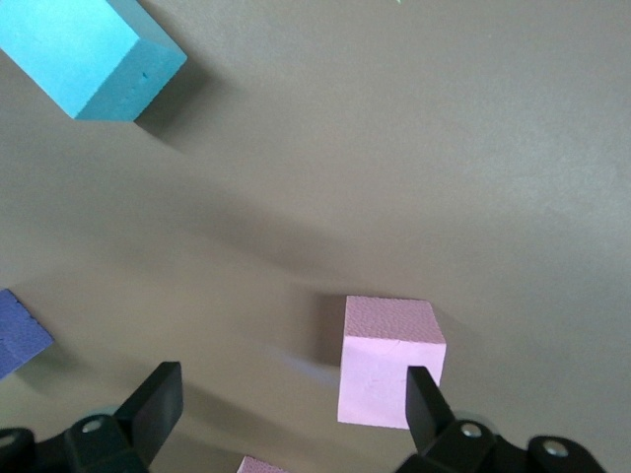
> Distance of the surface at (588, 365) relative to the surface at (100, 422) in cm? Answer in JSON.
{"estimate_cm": 31.0}
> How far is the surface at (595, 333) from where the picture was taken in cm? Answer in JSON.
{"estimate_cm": 26.7}
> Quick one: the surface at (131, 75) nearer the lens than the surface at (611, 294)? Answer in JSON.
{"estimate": true}
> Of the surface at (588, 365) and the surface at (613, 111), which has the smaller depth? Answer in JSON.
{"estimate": "surface at (613, 111)"}
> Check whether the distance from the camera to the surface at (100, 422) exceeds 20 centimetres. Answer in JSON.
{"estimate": false}
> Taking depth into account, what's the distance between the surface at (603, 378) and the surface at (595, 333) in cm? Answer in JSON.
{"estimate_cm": 3.9}
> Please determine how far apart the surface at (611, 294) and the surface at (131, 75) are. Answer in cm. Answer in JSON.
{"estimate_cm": 33.4}
